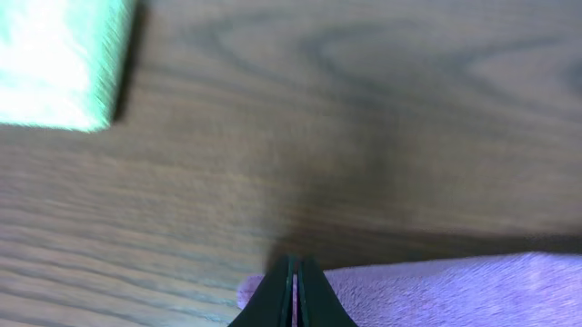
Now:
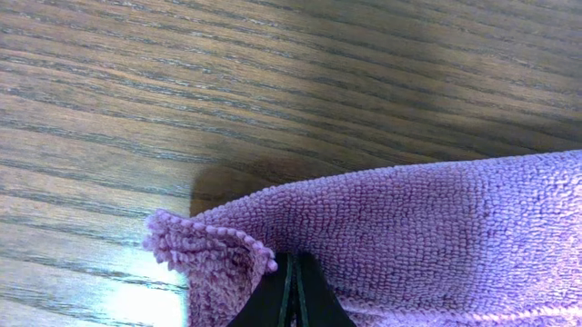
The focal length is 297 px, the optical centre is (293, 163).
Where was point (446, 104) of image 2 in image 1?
[397, 233]
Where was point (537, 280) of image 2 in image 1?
out of view
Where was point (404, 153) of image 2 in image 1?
[373, 264]
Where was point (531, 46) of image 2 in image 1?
[445, 196]
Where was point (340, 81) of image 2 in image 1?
[333, 223]
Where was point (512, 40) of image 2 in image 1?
[433, 193]
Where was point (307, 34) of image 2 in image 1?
[314, 198]
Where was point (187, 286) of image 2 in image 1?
out of view
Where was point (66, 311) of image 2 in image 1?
out of view
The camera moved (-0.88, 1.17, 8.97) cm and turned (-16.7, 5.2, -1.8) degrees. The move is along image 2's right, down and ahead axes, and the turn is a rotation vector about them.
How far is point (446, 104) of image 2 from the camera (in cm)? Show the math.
Match in image 1: (397, 233)
Lens distortion: small
Without the rotation = (397, 233) rotated by (16.7, -5.2, 1.8) degrees = (364, 147)
Parallax in x = 364 - 446 = -82 px
Pixels from centre = 364 - 293 = 71 px
Depth = (focal length * move right - pixels from centre * move ahead) / parallax = (297 * (-0.88) - 71 * 8.97) / (-82) = (-261.36 - 636.87) / (-82) = -898.23 / (-82) = 11.0 cm
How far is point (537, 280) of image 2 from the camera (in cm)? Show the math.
Match in image 1: out of view, so can't triangulate
Estimated depth ~ 9.1 cm
